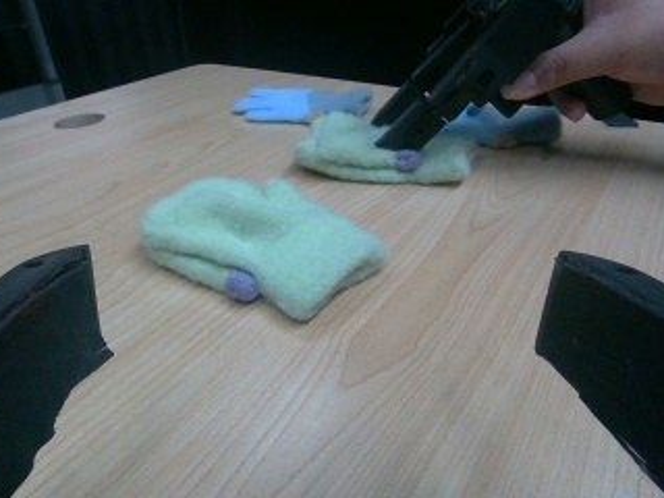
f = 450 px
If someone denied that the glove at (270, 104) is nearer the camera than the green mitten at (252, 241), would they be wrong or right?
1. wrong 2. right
2
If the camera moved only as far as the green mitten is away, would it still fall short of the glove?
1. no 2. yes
2
